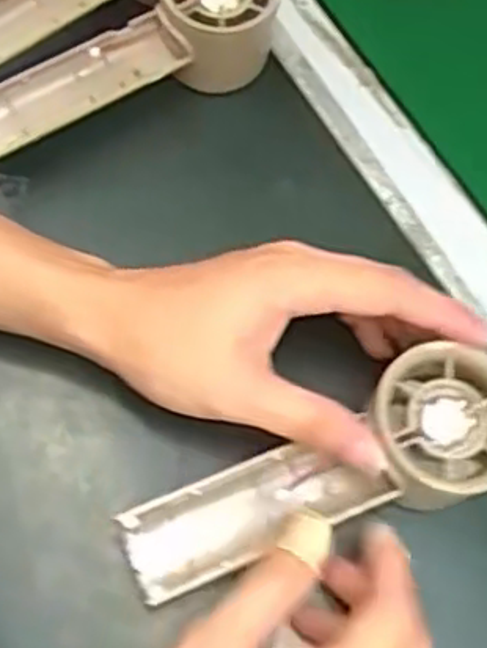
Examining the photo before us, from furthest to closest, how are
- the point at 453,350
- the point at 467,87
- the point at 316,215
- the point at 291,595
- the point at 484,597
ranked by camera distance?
the point at 467,87 > the point at 316,215 > the point at 484,597 > the point at 453,350 > the point at 291,595

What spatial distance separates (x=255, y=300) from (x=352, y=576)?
114mm

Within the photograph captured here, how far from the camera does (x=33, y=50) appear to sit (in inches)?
17.05

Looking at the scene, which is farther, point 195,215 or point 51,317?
point 195,215

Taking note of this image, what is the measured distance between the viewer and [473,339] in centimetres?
36.9

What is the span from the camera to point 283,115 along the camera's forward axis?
0.47m

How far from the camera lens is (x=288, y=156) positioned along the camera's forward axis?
46.3 centimetres

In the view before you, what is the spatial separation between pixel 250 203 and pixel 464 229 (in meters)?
0.10

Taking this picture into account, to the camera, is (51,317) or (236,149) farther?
(236,149)

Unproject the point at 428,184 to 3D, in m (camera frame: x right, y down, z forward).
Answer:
(0.091, -0.070, 0.465)

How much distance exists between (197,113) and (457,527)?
8.92 inches

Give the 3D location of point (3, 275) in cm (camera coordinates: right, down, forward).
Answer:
(-9.7, -2.0, 37.7)

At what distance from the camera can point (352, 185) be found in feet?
1.50

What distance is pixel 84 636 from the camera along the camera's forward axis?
1.245ft

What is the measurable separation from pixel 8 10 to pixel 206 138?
0.381 ft

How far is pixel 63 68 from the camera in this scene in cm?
43.2

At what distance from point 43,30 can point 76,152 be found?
2.47 inches

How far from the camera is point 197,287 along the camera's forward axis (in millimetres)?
366

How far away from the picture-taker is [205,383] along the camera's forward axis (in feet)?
1.18

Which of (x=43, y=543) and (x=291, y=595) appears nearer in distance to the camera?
(x=291, y=595)

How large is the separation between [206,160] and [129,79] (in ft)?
0.18

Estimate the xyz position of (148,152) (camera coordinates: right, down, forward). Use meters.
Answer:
(-0.047, -0.085, 0.456)

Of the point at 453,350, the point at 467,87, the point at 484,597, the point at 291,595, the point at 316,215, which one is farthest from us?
the point at 467,87
